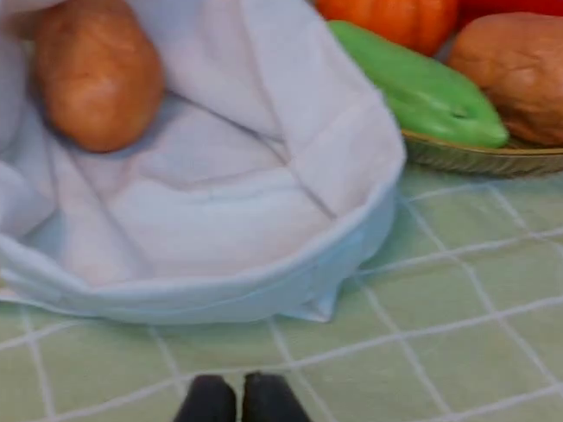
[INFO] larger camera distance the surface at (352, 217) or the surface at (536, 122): The surface at (536, 122).
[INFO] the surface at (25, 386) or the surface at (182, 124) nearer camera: The surface at (25, 386).
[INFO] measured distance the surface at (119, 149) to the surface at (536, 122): 207 mm.
